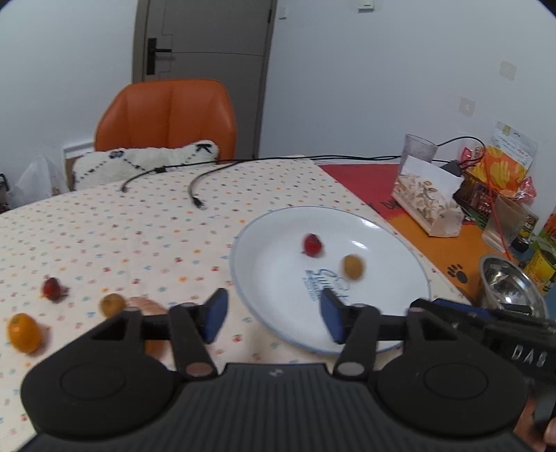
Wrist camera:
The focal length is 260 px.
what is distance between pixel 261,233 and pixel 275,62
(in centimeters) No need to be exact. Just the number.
160
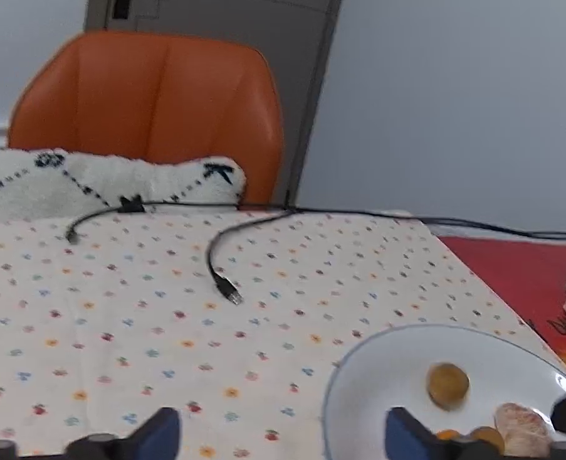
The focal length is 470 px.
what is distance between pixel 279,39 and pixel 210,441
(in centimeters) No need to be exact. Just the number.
164
